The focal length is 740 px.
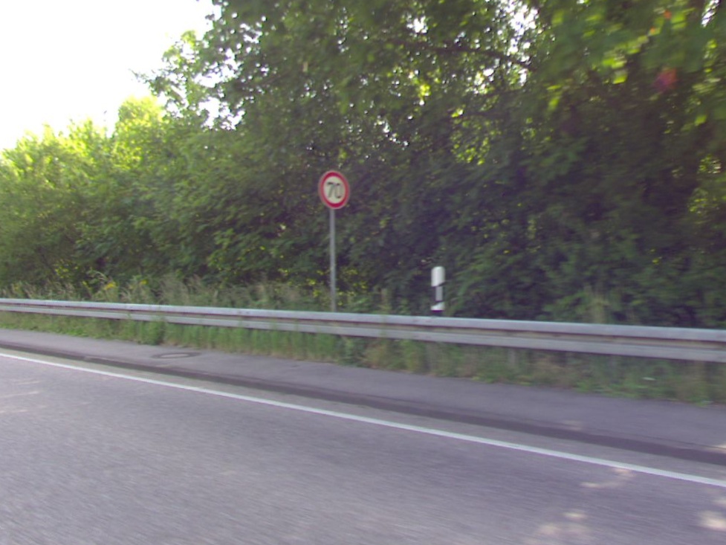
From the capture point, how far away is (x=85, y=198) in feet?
68.7

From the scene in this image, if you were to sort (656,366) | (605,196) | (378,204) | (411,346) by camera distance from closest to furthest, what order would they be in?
(656,366)
(605,196)
(411,346)
(378,204)

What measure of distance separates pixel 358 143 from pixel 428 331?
23.3 ft

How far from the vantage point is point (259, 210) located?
48.3 feet

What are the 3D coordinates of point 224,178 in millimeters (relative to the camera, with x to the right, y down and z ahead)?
(-2772, -1837, 15235)

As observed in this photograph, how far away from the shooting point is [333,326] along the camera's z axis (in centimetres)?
1083

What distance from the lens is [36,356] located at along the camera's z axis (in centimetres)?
1405

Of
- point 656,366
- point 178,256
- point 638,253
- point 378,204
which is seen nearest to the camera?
point 656,366

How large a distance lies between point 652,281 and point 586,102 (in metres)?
2.52

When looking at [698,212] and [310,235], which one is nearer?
[698,212]

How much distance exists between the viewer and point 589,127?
8772 millimetres

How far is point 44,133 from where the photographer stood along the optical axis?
82.5 ft

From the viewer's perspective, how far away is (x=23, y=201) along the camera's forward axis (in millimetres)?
22845

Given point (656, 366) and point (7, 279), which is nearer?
point (656, 366)

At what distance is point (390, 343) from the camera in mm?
10081

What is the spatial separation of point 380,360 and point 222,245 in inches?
270

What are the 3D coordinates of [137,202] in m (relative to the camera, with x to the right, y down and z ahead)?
(-5.23, -1.59, 17.87)

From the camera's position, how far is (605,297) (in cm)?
853

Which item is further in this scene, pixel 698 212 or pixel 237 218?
pixel 237 218

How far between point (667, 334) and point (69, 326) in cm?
1395

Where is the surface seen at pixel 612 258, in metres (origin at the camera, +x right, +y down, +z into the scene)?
(3.07, -0.17, 8.87)

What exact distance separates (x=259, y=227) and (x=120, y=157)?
8.50 m

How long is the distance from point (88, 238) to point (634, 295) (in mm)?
17680
